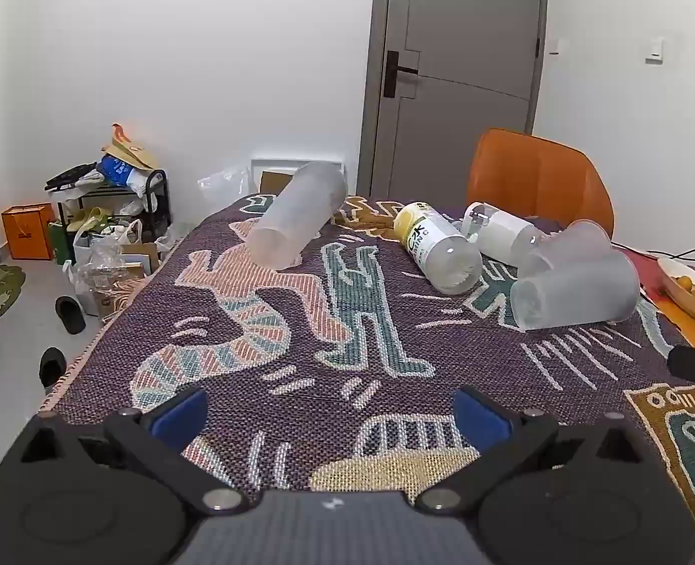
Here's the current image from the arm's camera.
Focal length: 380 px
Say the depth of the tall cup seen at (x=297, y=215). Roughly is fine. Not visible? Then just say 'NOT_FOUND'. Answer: 0.4 m
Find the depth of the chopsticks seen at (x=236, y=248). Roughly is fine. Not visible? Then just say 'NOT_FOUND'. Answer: NOT_FOUND
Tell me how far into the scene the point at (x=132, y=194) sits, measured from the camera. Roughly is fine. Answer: 1.6 m
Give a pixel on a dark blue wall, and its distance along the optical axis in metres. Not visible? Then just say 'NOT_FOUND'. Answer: NOT_FOUND
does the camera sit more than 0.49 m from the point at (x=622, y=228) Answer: yes
